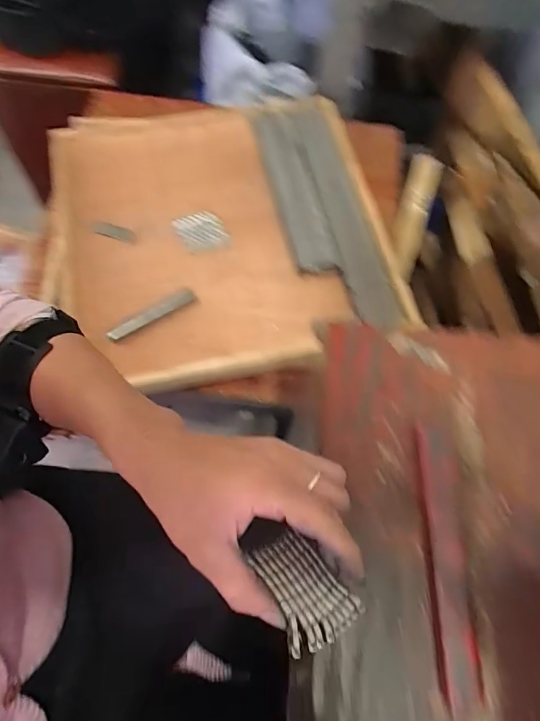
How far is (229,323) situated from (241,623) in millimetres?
324

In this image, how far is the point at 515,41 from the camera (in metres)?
1.045

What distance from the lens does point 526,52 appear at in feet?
3.542

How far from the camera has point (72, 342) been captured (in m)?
0.321

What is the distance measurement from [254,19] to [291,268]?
30.53 inches

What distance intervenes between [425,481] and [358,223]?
37.4 centimetres

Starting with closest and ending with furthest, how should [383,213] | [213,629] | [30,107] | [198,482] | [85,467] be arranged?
1. [198,482]
2. [213,629]
3. [85,467]
4. [383,213]
5. [30,107]

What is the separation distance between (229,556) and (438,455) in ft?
0.472

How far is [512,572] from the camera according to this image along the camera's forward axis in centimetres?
27.8

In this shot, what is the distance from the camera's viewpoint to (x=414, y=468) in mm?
288

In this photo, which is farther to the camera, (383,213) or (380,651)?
(383,213)

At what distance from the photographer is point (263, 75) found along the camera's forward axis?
0.926m

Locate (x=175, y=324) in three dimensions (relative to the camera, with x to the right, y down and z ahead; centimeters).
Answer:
(-11.1, -4.2, 53.6)

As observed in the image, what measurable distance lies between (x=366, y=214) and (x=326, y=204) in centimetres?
5.5

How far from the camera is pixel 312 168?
0.620 meters

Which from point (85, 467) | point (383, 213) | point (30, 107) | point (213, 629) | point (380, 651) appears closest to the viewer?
point (380, 651)

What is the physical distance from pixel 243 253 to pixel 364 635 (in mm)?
446

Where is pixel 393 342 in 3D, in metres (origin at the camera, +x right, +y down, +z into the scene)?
(0.091, -0.013, 0.334)

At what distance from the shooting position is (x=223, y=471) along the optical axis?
0.227 meters

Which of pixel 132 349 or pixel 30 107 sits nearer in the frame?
pixel 132 349

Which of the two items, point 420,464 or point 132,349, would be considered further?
point 132,349

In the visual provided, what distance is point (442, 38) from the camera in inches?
26.91

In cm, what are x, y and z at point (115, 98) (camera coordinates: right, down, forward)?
(-25.5, -43.2, 75.3)
